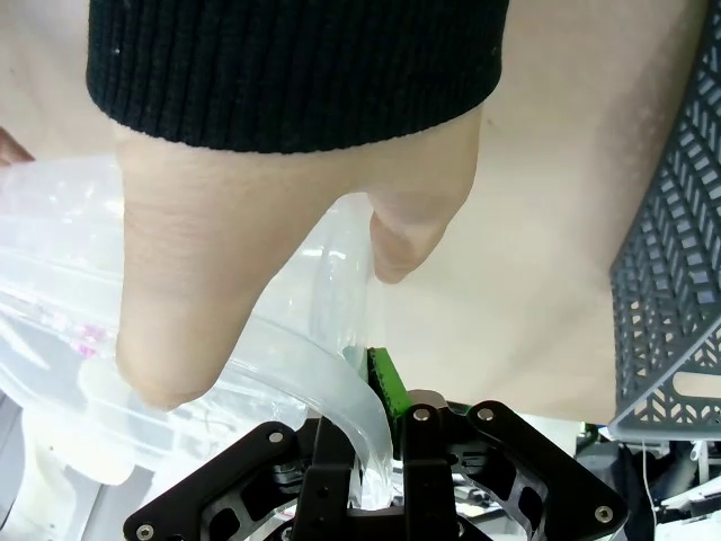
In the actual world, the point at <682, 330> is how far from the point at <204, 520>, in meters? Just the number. 0.222
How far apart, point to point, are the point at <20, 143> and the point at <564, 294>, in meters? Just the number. 0.555
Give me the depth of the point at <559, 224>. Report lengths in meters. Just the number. 0.260
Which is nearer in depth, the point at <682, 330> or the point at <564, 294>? point at <682, 330>
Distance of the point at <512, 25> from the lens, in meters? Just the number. 0.171
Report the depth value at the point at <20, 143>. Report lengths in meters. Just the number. 0.311
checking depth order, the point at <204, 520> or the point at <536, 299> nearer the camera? point at <204, 520>
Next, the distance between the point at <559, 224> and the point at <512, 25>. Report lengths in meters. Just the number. 0.141
